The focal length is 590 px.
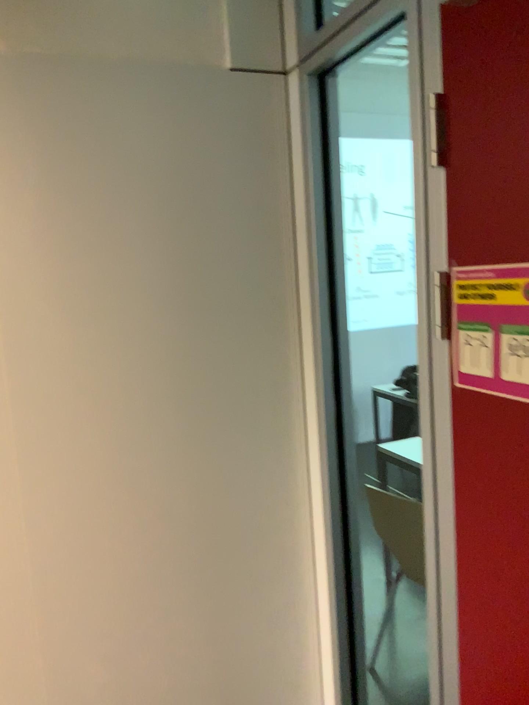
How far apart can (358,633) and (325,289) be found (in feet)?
3.17

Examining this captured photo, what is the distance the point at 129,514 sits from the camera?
1.45 metres

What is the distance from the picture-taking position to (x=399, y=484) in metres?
1.70

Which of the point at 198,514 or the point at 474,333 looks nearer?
the point at 474,333

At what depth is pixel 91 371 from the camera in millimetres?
1386

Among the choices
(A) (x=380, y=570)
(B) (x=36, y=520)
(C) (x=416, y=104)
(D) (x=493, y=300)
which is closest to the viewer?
(D) (x=493, y=300)

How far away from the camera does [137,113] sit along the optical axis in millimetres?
1383

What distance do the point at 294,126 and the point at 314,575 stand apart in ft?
4.04

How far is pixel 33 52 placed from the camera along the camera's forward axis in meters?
1.30

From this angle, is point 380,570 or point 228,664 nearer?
point 228,664

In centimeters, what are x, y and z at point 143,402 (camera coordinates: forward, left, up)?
(144, 29, -14)

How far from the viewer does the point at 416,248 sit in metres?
1.10

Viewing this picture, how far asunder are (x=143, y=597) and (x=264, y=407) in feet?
1.86

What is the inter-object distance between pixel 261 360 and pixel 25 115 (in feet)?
2.63

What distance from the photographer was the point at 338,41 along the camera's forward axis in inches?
50.8

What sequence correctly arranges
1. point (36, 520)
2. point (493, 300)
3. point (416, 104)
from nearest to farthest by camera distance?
point (493, 300) < point (416, 104) < point (36, 520)

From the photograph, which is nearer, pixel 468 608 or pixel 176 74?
pixel 468 608

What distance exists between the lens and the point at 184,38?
143cm

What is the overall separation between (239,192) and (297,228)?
0.58 ft

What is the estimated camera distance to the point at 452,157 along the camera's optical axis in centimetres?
99

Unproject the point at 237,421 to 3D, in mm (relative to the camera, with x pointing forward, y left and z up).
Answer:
(1542, 69, -202)

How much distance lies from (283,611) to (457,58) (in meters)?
1.42

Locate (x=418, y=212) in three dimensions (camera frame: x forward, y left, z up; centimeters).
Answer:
(107, -28, 24)
